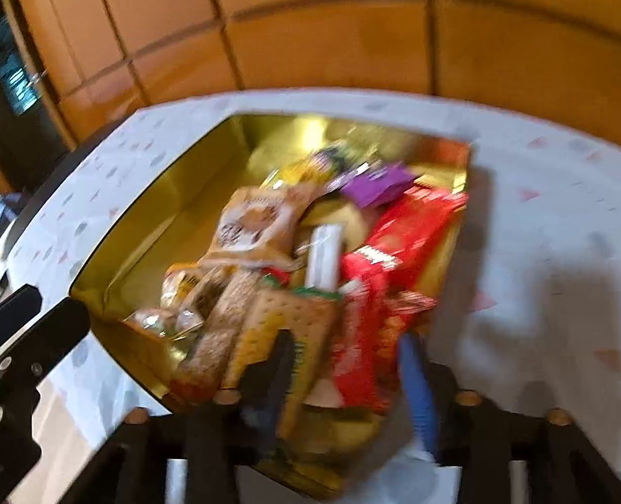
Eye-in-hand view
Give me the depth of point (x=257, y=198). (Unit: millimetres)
256 mm
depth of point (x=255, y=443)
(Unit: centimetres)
7.0 cm
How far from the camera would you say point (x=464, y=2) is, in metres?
0.274 m
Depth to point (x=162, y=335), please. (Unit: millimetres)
203 mm
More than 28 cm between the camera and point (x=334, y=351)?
no
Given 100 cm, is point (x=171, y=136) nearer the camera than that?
yes
